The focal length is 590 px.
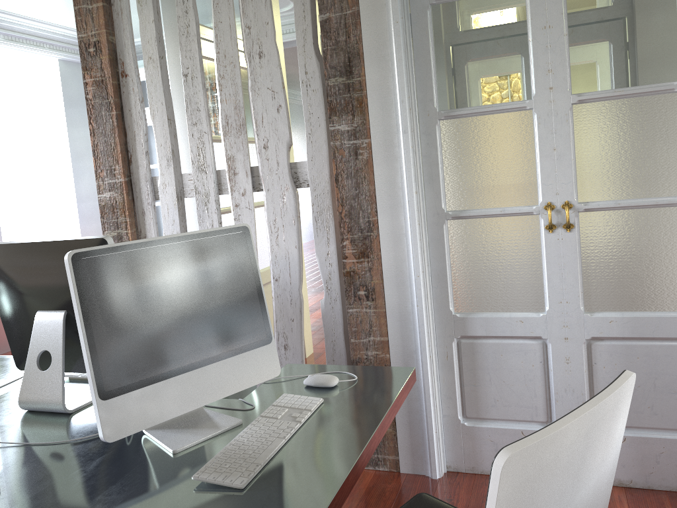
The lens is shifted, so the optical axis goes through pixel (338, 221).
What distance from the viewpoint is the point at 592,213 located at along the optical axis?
2.24 m

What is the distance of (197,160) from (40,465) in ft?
5.55

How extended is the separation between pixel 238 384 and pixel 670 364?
1678mm

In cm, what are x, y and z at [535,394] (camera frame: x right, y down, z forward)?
(80, 71, 239)

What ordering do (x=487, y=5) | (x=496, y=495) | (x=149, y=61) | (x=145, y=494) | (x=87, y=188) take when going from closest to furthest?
(x=496, y=495), (x=145, y=494), (x=487, y=5), (x=149, y=61), (x=87, y=188)

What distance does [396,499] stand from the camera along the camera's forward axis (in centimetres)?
237

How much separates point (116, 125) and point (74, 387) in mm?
1472

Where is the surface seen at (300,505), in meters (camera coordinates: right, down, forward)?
(-0.07, 0.52, 1.07)

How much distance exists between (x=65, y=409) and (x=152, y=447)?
0.40 meters

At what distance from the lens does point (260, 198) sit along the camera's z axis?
3.97 m

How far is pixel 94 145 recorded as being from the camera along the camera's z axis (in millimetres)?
2937

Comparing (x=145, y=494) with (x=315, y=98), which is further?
(x=315, y=98)

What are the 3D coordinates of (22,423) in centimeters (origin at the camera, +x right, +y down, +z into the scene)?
(-86, 55, 159)

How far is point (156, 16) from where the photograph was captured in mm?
2789

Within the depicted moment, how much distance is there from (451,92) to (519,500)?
5.85 feet

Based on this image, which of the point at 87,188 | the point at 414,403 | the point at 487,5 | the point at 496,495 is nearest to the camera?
the point at 496,495

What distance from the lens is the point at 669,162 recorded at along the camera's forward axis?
214cm

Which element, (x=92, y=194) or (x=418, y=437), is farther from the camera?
(x=92, y=194)

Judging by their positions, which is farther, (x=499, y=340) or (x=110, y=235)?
(x=110, y=235)

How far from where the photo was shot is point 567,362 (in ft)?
7.62

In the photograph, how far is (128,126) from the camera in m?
2.90

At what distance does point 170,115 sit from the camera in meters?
2.83

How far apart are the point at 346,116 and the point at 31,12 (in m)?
4.17
